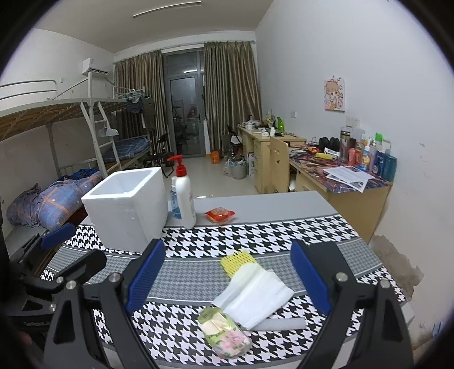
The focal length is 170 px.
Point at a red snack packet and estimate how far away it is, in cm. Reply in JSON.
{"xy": [220, 215], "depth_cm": 48.3}
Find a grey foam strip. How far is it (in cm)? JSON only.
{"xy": [279, 323], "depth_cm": 21.0}
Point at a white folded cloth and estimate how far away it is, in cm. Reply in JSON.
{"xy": [255, 293], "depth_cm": 26.5}
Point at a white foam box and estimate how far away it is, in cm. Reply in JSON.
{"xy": [127, 207], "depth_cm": 31.7}
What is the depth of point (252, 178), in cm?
272.4
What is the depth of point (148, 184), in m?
0.38
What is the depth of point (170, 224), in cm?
49.2
